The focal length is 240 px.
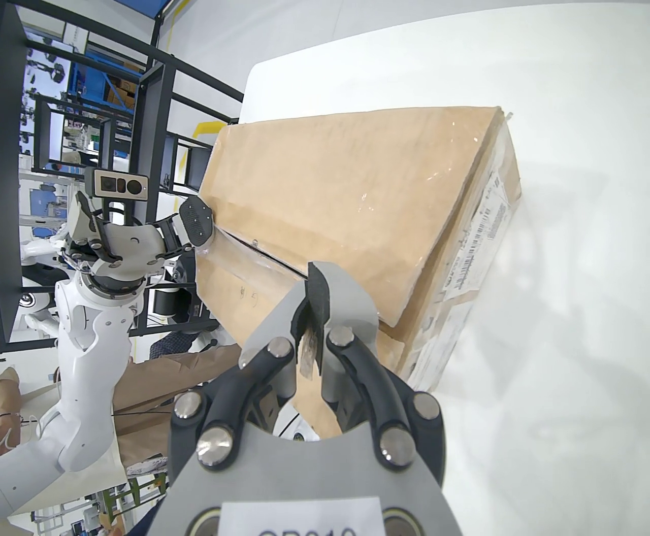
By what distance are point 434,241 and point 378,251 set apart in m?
0.035

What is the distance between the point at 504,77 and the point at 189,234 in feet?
1.267

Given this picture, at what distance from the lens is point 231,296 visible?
284mm

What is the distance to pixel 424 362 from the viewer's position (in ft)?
0.621

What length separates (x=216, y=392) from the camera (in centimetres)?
6.9

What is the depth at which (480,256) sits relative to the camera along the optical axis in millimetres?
187

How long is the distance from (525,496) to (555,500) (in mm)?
27

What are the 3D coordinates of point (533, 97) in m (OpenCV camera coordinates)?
(0.213, -0.162, 0.216)

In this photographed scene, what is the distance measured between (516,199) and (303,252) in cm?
19.5

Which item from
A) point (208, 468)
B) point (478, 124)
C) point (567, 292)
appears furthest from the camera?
point (567, 292)

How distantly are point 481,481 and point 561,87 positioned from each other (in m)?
0.405

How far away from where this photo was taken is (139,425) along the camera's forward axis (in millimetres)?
715

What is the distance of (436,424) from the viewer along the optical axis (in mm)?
60

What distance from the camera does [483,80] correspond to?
0.248 metres

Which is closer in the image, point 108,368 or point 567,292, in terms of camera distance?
point 567,292

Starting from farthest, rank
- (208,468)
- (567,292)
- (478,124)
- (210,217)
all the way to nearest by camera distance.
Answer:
1. (210,217)
2. (567,292)
3. (478,124)
4. (208,468)

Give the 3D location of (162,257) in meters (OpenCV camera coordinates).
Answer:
(-0.181, -0.007, 0.287)

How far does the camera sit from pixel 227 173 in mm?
295

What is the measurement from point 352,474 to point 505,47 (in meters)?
0.380

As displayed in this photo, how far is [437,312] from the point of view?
0.160 m

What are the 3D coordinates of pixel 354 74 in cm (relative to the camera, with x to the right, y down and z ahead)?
(6.0, -29.8, 37.2)

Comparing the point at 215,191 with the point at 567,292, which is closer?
the point at 567,292

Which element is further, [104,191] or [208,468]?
[104,191]
